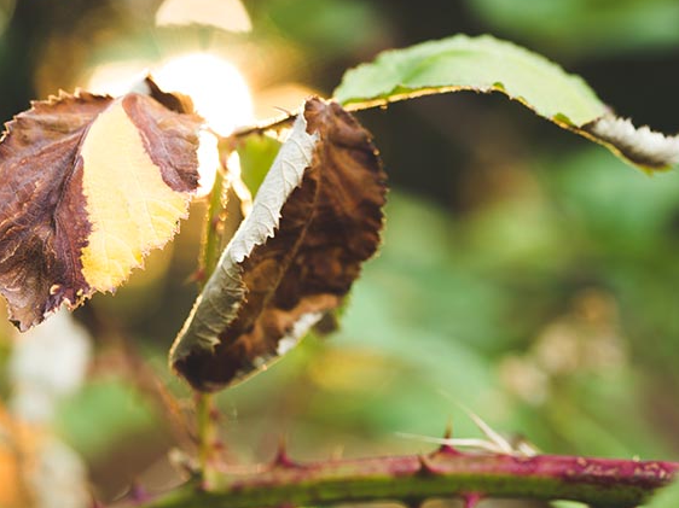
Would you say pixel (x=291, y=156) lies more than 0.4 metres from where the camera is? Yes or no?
No.
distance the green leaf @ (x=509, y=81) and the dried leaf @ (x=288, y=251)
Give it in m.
0.046
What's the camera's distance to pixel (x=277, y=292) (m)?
0.216
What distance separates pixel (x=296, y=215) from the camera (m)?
0.208
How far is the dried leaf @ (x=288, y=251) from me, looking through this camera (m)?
0.212
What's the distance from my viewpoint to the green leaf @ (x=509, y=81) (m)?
0.213
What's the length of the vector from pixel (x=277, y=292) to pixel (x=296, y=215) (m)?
0.015
